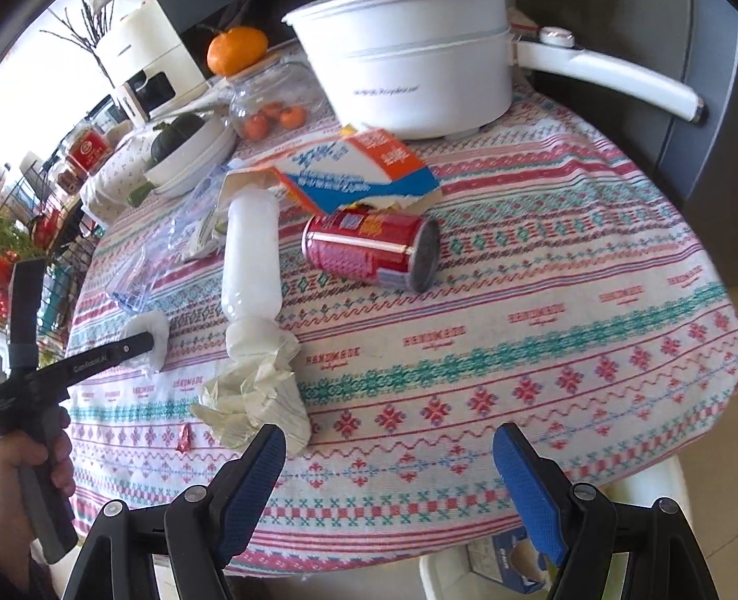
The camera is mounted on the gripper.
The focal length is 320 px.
Pixel (x=590, y=225) is at a depth of 8.2 inches.
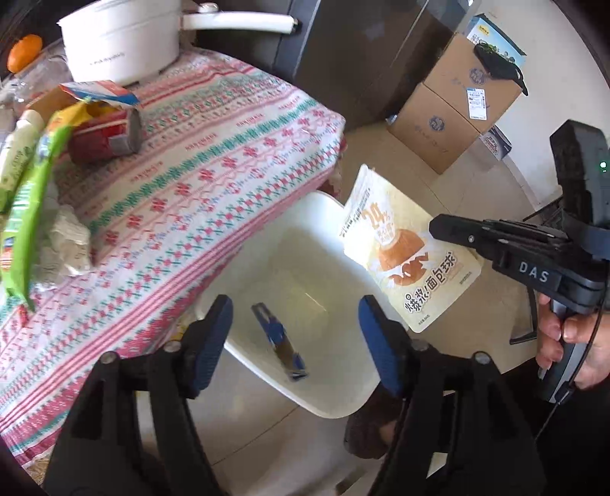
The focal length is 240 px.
Pixel (x=204, y=414) is at a depth of 13.7 inches.
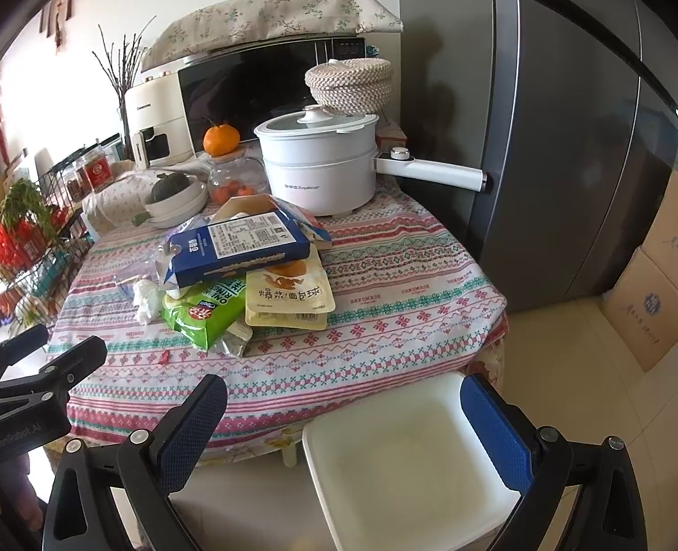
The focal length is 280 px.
Pixel (x=347, y=268) is at a depth of 16.3 inches.
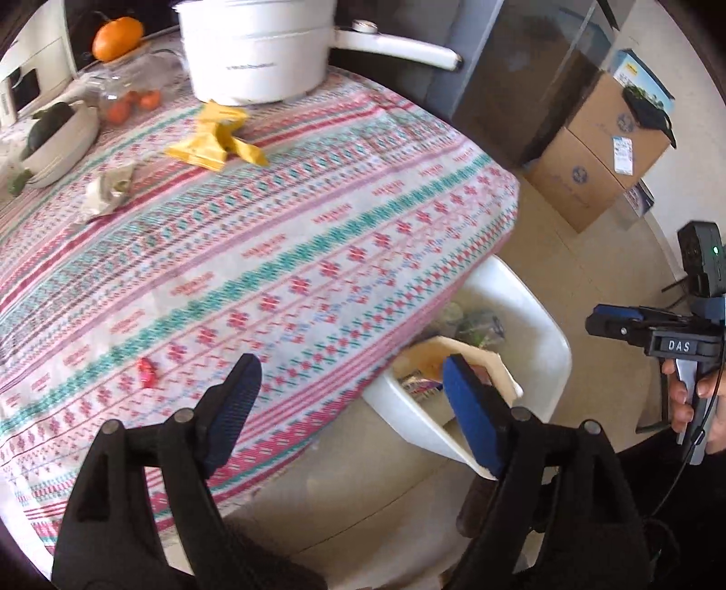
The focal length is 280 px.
Pixel (x=233, y=220) is at a depth of 9.3 inches.
